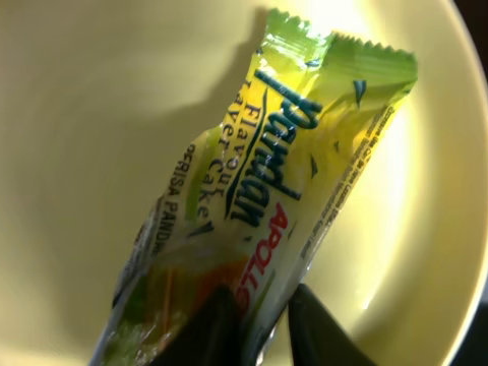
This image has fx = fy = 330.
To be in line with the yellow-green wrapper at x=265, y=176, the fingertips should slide 0.3 cm to the right.
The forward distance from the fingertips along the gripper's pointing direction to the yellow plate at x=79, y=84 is 3.8 cm.
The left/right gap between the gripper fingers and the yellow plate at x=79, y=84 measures 5.7 cm to the left.
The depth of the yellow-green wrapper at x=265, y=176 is 8.1 cm.
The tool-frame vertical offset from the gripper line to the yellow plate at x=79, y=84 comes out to 5.4 cm up.
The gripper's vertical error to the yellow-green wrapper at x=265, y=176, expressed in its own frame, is 3.8 cm up.
